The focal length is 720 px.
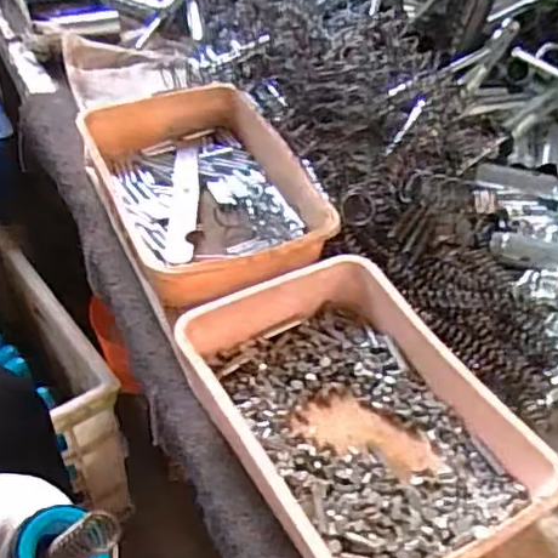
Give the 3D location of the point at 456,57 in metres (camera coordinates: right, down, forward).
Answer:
(0.147, -0.181, 0.625)

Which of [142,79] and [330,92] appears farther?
[142,79]

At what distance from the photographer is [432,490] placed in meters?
0.39

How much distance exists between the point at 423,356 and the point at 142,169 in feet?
0.94

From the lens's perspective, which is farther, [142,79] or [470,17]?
[142,79]

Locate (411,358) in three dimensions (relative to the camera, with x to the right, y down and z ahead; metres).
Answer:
(0.082, 0.051, 0.444)

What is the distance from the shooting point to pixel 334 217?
1.636 feet

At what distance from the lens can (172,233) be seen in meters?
0.53

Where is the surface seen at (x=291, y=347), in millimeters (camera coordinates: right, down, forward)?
(8, 45, 456)

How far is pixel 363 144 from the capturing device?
58.7 cm

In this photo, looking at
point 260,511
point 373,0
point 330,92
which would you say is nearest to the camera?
point 260,511

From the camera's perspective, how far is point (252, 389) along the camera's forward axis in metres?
0.43

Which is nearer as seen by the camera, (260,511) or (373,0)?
(260,511)

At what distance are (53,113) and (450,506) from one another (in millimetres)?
476

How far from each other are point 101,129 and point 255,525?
0.36m

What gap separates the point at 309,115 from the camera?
58.8 centimetres

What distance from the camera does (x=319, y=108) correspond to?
585 millimetres

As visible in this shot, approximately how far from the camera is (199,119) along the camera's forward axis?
61.7cm

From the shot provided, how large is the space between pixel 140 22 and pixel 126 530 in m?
0.67

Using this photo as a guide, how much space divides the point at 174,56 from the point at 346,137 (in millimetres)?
234

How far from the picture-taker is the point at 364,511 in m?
0.37

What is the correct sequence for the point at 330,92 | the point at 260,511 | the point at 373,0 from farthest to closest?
the point at 373,0, the point at 330,92, the point at 260,511

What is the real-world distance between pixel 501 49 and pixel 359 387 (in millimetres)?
352
